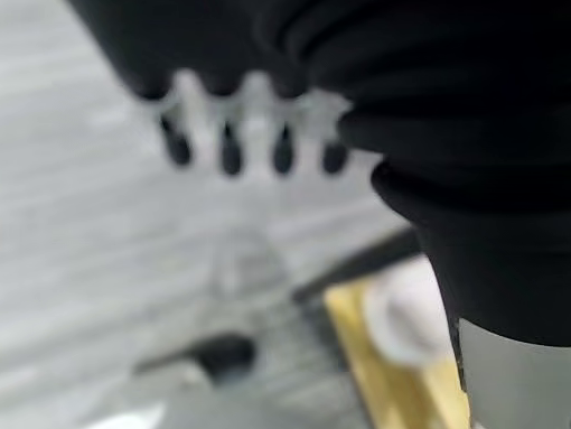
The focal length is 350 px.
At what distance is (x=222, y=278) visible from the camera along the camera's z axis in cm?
57.0

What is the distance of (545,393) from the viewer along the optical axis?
93mm

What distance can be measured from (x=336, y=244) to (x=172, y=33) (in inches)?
22.05

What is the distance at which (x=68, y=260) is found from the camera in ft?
1.775

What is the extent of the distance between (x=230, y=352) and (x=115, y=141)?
1.346ft

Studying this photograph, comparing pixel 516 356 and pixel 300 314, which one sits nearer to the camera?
pixel 516 356

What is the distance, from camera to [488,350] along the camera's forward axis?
96mm

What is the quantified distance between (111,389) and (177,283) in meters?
0.175

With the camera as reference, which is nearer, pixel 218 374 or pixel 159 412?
pixel 159 412

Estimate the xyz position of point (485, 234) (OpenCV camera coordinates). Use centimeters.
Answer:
(4.1, 0.4, 7.4)

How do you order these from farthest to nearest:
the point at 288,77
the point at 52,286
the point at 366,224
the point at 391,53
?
the point at 366,224 → the point at 52,286 → the point at 288,77 → the point at 391,53

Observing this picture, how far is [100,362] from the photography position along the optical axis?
503 mm

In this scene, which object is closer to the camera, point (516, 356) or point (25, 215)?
point (516, 356)

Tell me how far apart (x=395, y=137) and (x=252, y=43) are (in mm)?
46

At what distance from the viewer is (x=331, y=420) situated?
1.715ft

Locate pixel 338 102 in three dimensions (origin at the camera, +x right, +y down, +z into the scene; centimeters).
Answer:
(1.9, -3.9, 12.6)

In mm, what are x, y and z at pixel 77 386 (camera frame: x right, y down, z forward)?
(-300, 249, 488)

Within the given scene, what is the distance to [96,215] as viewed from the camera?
57.0 centimetres

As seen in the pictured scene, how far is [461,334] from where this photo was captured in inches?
3.98

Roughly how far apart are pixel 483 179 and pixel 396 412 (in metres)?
0.497

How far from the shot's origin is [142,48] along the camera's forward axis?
0.091 m

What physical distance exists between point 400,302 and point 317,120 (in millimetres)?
213

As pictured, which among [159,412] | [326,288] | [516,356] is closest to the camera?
[516,356]
